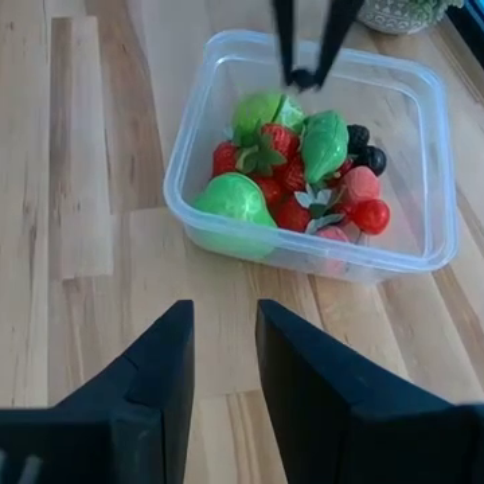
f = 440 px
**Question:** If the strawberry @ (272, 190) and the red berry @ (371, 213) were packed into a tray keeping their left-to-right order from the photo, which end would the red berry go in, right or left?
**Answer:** right

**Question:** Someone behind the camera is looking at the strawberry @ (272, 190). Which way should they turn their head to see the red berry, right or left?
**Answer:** right

